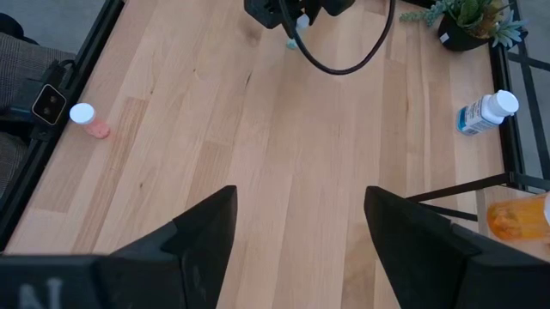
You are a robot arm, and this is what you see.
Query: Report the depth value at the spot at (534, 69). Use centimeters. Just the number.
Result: 190.6
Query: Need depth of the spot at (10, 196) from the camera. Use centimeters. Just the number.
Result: 34.6
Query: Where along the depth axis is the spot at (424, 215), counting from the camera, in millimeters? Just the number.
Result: 78
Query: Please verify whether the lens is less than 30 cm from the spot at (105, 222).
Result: nope
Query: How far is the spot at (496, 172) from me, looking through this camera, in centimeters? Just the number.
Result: 49.0
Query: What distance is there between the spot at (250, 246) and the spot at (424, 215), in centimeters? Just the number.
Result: 32.9
